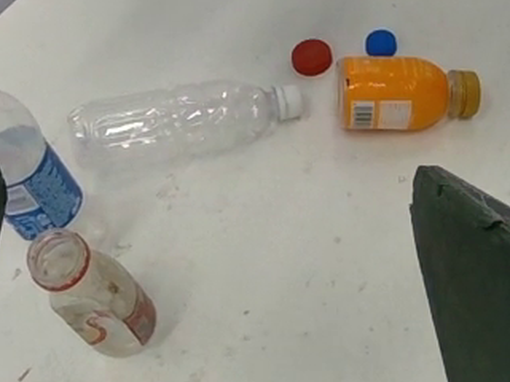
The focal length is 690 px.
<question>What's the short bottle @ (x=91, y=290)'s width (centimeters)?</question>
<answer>roughly 5.4cm</answer>
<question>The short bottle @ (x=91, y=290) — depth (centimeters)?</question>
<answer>roughly 45.9cm</answer>
